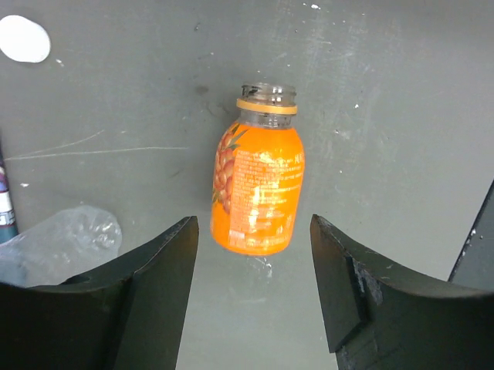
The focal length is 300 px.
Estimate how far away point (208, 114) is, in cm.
24.7
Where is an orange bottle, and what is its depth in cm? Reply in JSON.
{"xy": [259, 163], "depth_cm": 17.7}
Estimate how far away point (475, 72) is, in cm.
23.4
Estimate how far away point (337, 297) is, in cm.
10.0
